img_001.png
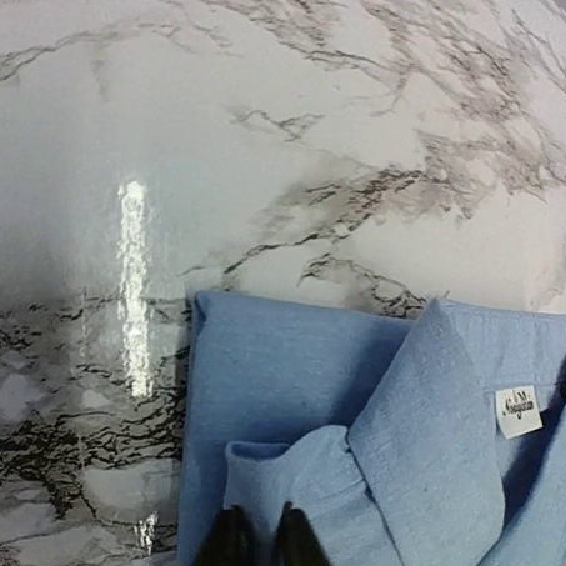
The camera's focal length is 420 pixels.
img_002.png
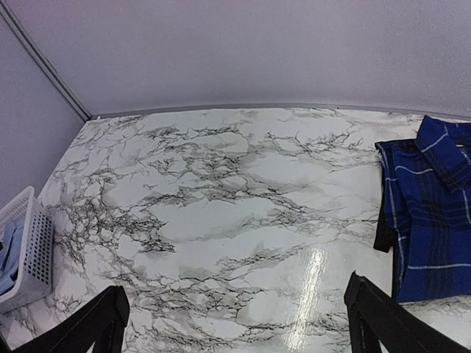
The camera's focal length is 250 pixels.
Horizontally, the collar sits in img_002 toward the right.
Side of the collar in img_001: right.
